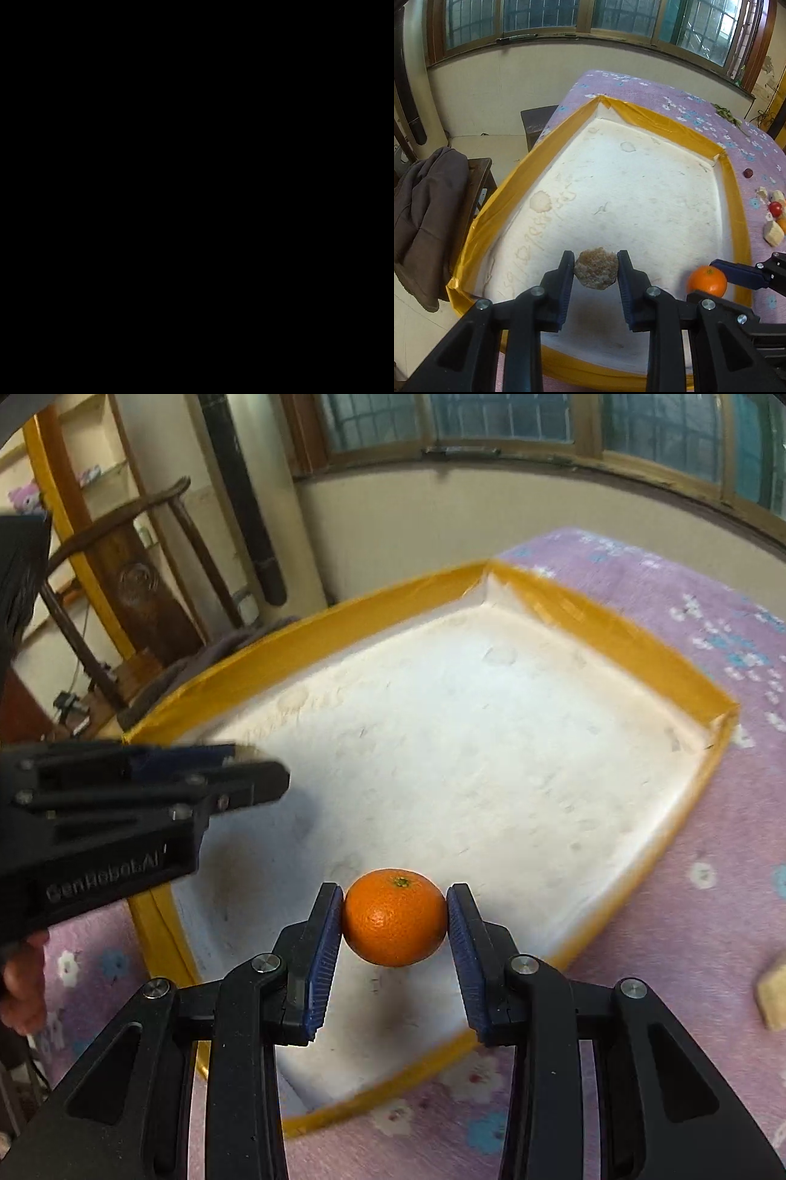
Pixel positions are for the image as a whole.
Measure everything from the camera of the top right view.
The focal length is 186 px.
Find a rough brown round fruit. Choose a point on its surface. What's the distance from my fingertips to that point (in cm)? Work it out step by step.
Where the fingertips would meet: at (593, 255), depth ≈ 13.1 cm
Rough brown round fruit: at (596, 272), depth ≈ 10.9 cm
Ahead = object depth - fingertip depth = 10.9 - 13.1 = -2.2 cm
Right of the fingertips ≈ 0.2 cm
Down from the fingertips ≈ 0.5 cm
Total distance = sqrt(ahead^2 + right^2 + down^2) = sqrt((-2.2)^2 + 0.2^2 + 0.5^2) = 2.3 cm
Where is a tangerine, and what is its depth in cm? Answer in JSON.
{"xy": [707, 281], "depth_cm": 11.4}
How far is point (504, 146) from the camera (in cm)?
136.1
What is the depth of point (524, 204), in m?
0.166
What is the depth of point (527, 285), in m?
0.127
